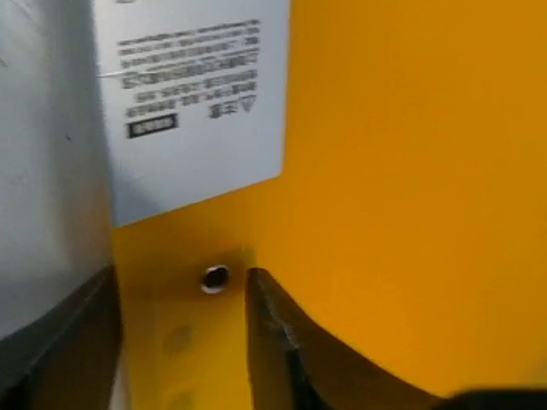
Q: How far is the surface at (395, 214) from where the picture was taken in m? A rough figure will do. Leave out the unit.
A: 0.19
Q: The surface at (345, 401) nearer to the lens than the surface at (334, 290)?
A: Yes
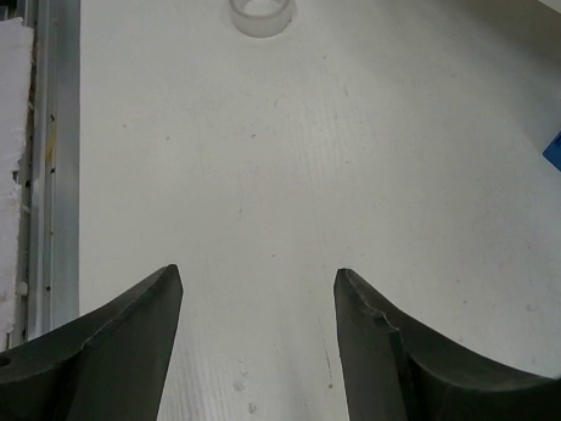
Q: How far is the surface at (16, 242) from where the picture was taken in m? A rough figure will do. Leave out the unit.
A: 0.33
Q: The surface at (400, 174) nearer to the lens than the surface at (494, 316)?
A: No
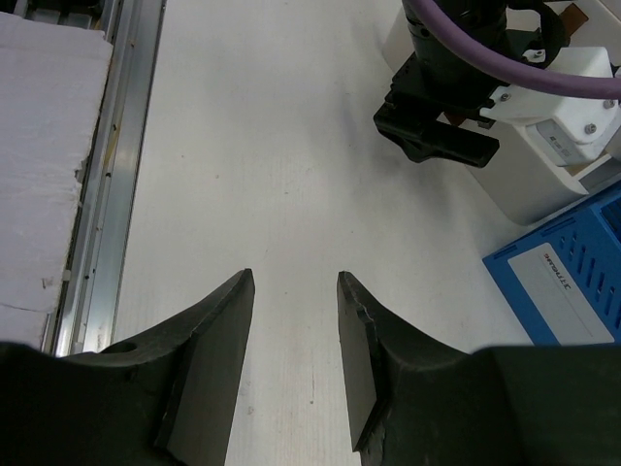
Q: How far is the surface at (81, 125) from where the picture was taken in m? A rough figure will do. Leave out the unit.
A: 0.34
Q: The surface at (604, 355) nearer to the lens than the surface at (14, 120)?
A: Yes
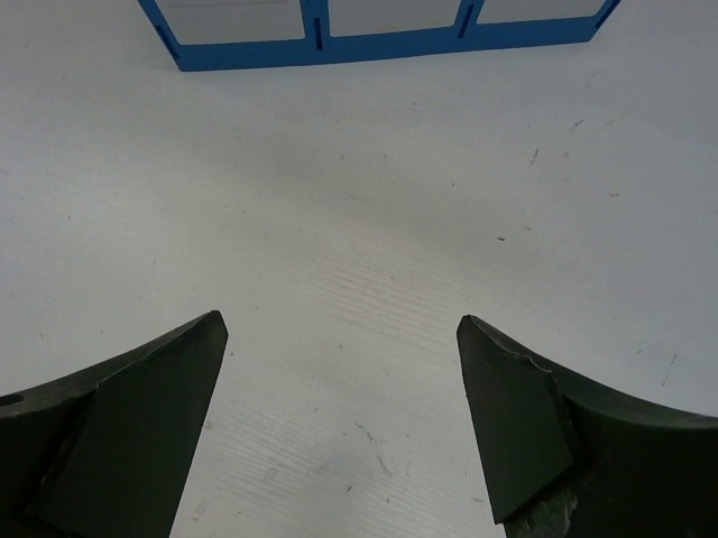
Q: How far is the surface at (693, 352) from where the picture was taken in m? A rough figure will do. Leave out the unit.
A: 0.30
